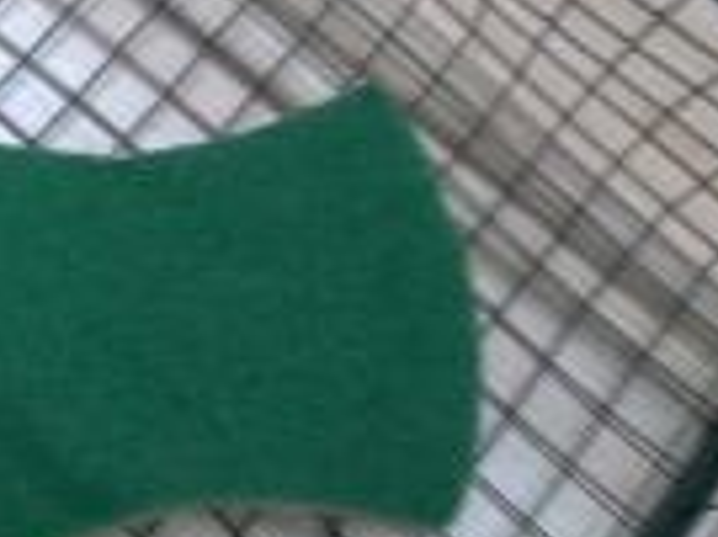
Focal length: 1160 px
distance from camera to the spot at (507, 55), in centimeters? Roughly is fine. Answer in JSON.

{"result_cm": 24}

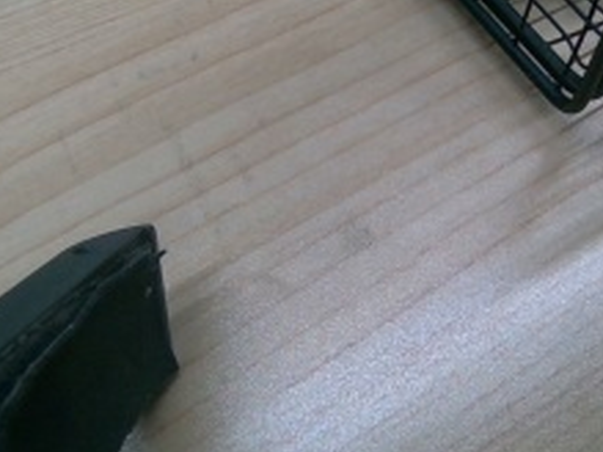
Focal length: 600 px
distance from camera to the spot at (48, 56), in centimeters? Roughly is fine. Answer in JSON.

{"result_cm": 14}

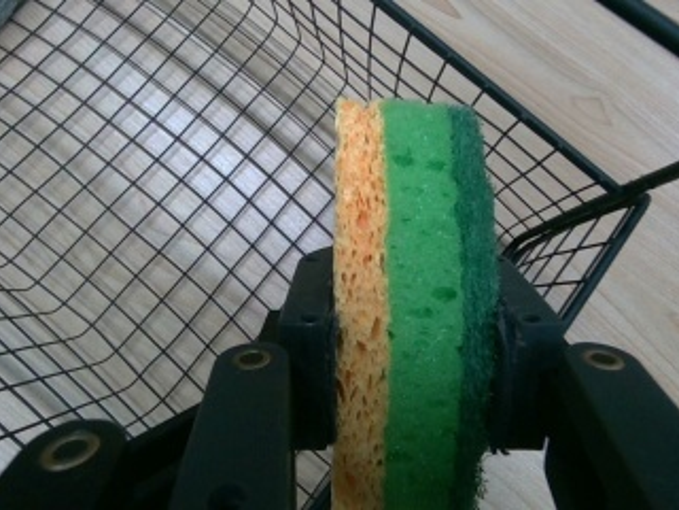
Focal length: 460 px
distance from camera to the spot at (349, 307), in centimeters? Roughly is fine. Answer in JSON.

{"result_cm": 8}

